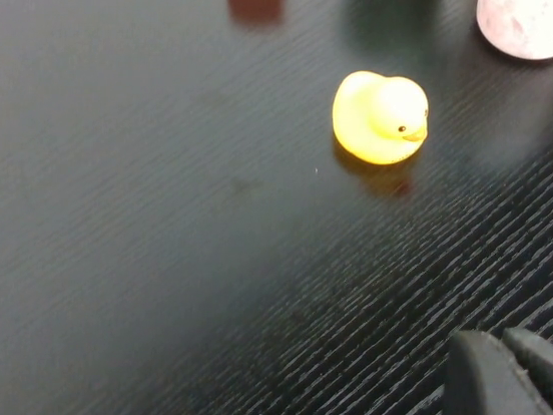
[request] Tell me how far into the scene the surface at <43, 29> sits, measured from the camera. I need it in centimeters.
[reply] approx. 38.8 cm
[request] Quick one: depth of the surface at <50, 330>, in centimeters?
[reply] approx. 29.2 cm
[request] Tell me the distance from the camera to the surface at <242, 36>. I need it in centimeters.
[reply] approx. 37.2 cm
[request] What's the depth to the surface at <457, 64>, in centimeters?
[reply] approx. 34.6 cm
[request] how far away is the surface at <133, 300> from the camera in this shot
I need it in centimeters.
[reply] approx. 29.6 cm
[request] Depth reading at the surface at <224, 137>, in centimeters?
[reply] approx. 33.8 cm
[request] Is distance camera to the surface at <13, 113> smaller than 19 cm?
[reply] no
